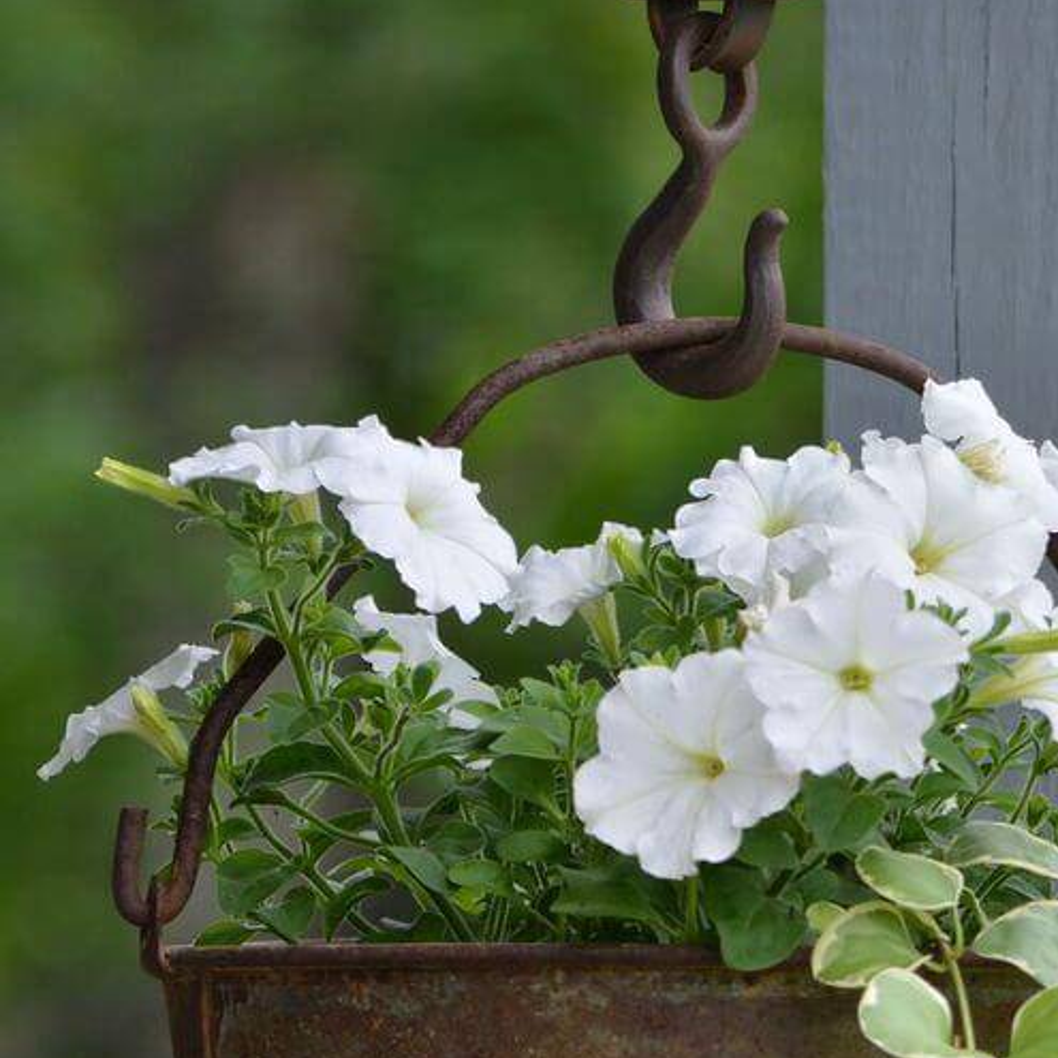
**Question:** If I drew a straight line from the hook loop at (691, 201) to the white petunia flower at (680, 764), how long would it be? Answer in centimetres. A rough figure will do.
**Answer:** 22 cm

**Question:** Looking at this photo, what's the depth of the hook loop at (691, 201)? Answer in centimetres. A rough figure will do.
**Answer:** 145 cm

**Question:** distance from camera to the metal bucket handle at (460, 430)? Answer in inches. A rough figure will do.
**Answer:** 54 in

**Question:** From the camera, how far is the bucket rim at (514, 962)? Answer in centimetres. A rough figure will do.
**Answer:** 130 cm

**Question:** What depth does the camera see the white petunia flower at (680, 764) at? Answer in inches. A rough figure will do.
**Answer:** 52 in

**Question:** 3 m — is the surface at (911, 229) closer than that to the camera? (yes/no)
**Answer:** yes

